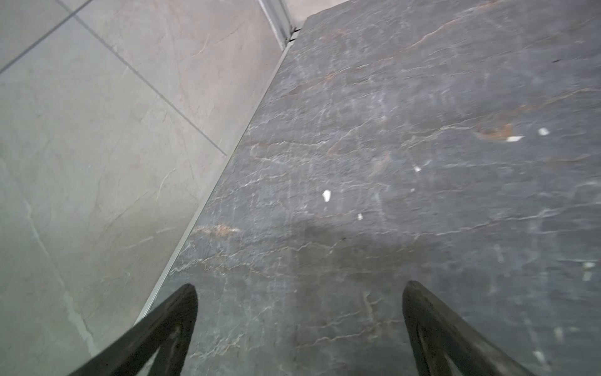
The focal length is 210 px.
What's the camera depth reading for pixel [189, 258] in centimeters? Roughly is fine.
22
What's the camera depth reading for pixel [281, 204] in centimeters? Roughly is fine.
20
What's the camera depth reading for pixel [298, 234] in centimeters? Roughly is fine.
18
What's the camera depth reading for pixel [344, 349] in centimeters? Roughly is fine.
12
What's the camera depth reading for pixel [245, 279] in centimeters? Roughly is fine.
18
